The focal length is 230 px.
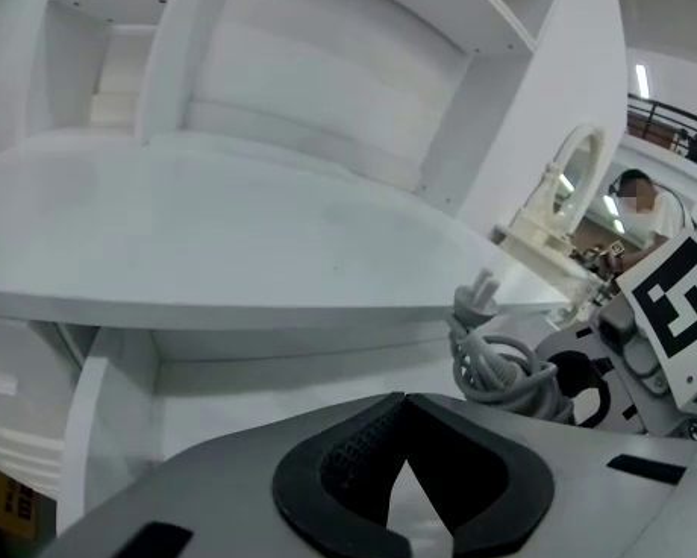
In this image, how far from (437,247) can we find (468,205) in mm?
410

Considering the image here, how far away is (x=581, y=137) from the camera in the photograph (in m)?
0.734

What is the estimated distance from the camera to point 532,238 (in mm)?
934

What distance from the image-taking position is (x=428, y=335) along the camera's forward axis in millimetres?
297

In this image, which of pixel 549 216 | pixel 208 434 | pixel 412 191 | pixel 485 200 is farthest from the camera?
pixel 549 216

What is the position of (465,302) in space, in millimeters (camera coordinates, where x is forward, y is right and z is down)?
(115, 64, 13)

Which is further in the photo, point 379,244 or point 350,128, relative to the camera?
point 350,128

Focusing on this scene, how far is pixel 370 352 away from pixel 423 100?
726 mm

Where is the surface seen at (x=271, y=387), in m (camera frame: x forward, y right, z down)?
(0.194, -0.071, 0.095)

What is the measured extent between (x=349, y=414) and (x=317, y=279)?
73 mm

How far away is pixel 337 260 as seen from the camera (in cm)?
15.8

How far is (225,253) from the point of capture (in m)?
0.126

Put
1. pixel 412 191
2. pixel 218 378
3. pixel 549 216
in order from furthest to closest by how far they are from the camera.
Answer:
pixel 549 216
pixel 412 191
pixel 218 378

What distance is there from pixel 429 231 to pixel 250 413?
0.318m

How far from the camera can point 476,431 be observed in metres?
0.061

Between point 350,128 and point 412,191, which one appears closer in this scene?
point 350,128

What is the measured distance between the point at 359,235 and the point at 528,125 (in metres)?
1.049

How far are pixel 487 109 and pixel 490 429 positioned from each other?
72.5 cm

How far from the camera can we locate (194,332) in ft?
0.559

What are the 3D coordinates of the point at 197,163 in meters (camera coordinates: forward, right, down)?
(0.280, -0.211, -0.155)

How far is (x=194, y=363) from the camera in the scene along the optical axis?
7.40 inches

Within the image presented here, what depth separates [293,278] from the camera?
0.409ft

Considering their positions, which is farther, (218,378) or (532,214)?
(532,214)
